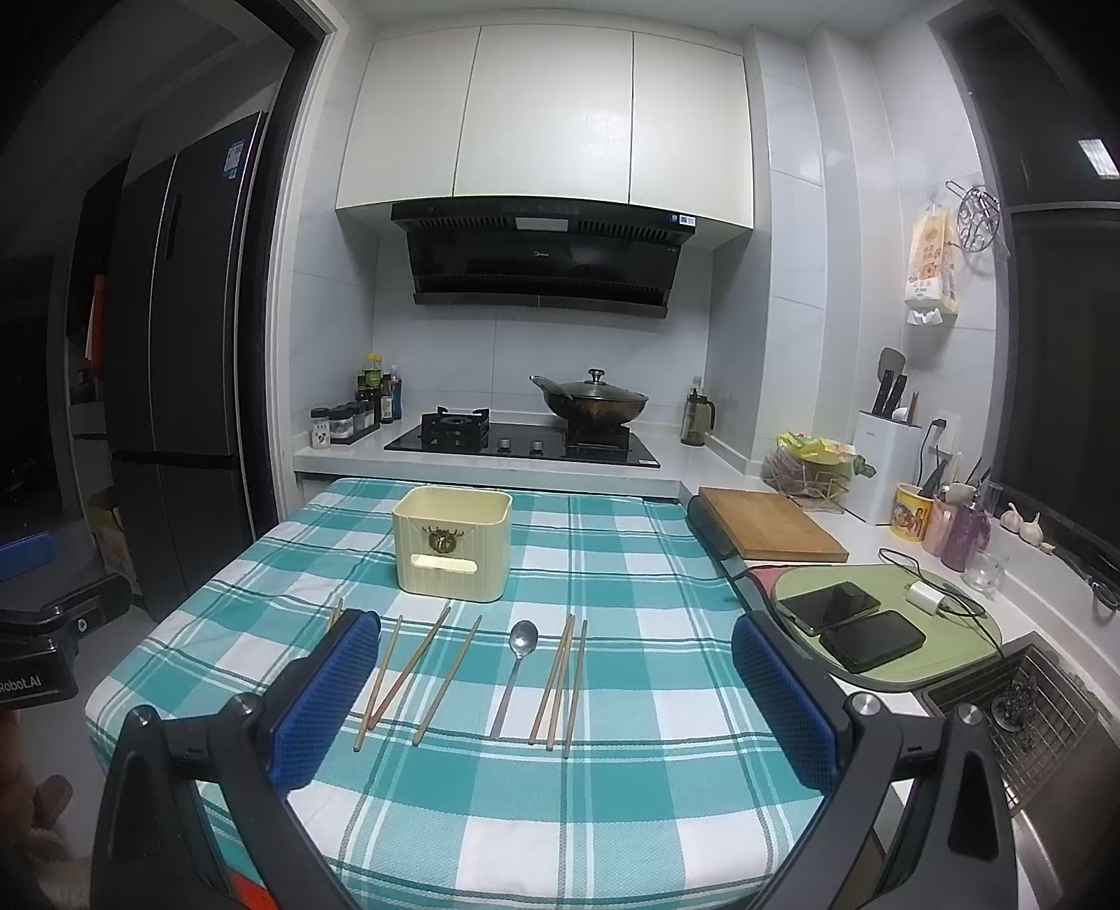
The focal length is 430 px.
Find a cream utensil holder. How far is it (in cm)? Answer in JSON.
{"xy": [449, 532], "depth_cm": 55.6}
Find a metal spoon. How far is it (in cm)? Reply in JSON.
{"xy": [523, 636], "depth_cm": 50.1}
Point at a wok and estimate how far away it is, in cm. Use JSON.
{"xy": [593, 402], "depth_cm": 114.8}
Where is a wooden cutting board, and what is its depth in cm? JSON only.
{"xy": [768, 526], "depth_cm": 71.4}
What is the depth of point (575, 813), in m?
0.285
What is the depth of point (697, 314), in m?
1.433
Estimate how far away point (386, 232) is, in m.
1.318
